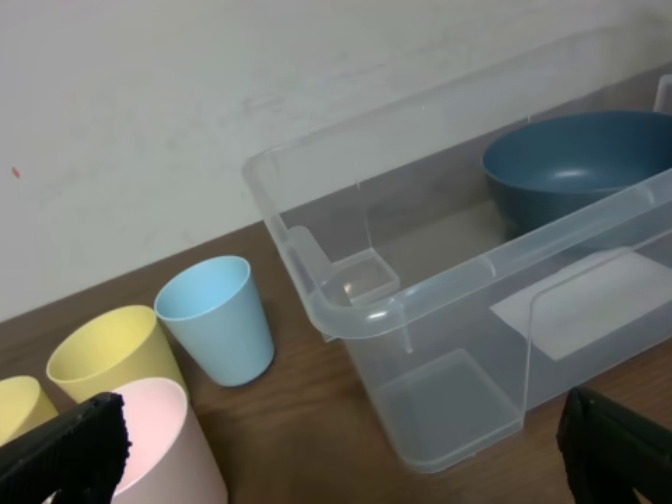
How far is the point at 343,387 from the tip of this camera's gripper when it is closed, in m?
0.25

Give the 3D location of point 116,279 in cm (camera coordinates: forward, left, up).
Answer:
(59.3, 28.8, -3.6)

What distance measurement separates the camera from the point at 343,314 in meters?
0.18

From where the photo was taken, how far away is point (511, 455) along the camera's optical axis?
0.26m

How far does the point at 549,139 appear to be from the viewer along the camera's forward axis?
1.477ft

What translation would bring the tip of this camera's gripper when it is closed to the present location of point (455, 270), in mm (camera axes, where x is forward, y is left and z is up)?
(90, -50, 26)

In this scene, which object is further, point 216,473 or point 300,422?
point 300,422

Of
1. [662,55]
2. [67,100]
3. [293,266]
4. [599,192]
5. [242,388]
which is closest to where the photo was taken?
[293,266]

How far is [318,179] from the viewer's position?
42.9cm

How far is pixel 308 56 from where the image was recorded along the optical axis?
54.9 centimetres

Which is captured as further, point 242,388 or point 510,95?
point 510,95

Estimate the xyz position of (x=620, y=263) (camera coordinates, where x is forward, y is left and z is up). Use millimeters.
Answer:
(223, -141, -6)

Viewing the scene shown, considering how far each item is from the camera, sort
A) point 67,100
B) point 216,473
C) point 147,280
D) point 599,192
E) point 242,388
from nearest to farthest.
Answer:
point 216,473 → point 599,192 → point 242,388 → point 67,100 → point 147,280

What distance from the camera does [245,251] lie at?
0.56 metres

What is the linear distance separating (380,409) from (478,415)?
0.06m

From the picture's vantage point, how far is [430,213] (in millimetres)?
474

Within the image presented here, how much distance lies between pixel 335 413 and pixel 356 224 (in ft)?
0.66

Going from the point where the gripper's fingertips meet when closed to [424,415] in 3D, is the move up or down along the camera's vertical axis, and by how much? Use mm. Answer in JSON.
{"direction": "down", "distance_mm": 49}

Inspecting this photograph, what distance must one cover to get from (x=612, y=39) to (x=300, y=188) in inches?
13.22

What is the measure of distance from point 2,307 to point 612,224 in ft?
2.22

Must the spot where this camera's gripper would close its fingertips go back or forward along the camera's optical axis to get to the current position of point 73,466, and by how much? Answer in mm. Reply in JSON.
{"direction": "back", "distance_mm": 18}

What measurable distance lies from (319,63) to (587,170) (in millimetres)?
325

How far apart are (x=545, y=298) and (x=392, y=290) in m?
0.20

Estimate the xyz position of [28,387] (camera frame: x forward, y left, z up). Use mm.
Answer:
(298, 204, -90)

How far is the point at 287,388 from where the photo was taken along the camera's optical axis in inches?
13.63

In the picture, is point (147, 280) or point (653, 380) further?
point (147, 280)

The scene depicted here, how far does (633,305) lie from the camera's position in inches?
9.84
